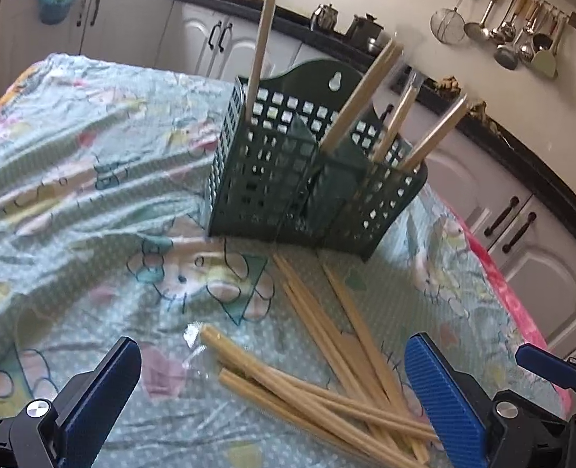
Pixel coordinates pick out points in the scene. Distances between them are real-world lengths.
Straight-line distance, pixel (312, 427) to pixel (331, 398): 0.025 m.
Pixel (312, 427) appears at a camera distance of 0.171 m.
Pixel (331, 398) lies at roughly 0.190 m from the camera.
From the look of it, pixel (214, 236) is 0.267 m from the camera.
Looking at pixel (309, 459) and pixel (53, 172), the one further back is pixel (53, 172).
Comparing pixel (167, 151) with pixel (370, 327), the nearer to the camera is pixel (370, 327).
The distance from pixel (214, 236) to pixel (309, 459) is 0.186 m.
